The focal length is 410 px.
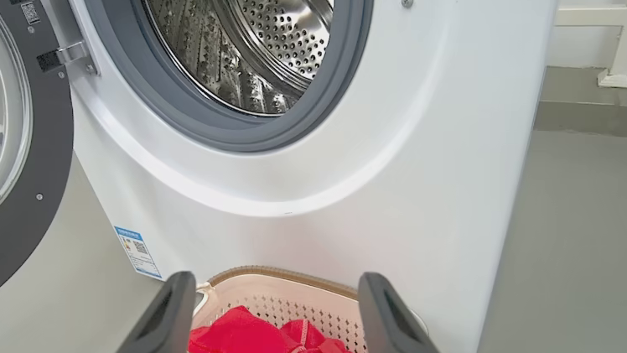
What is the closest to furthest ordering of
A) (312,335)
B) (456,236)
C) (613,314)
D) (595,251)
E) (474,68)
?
(474,68) < (456,236) < (312,335) < (613,314) < (595,251)

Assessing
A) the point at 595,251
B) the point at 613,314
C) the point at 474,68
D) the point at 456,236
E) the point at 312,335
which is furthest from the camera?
the point at 595,251

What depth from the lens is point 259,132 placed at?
1.442 ft

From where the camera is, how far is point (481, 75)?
311 mm

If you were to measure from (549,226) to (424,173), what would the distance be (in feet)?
1.525

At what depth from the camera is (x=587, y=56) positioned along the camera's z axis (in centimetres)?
102.7

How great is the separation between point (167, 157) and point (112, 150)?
0.274 feet

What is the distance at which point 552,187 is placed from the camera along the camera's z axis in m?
0.810

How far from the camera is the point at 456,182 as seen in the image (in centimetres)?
35.9

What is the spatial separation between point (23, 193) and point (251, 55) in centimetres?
40.9

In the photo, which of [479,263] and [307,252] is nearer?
[479,263]

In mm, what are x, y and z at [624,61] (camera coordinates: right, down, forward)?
(637, -235, 949)

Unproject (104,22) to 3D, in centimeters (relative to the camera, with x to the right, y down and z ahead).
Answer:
(-23.2, -17.2, 45.0)

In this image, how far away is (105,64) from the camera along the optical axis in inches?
19.11

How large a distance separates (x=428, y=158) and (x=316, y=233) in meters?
0.157

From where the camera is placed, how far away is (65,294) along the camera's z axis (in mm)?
696

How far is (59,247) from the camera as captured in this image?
819 mm

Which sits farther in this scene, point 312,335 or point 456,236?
point 312,335

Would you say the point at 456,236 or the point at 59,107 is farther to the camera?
the point at 59,107

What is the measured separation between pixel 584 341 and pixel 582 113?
22.35 inches

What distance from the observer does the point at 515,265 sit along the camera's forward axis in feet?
2.141

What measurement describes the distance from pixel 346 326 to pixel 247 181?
0.679 feet

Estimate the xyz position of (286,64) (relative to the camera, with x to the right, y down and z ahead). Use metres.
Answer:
(-0.048, -0.184, 0.707)
